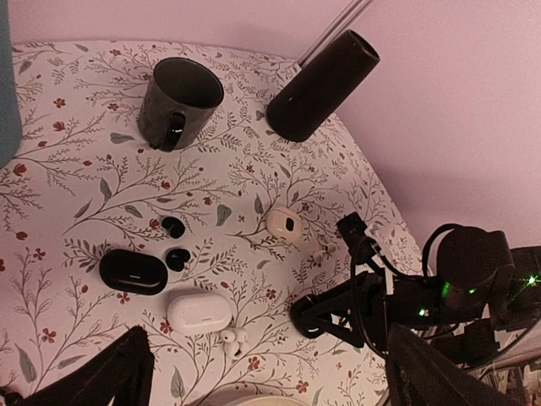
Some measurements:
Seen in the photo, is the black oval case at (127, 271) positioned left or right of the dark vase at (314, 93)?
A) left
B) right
A)

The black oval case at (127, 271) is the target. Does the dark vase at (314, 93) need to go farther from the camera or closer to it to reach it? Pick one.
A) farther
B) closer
B)

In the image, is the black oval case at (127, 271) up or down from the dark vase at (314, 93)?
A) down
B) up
A)

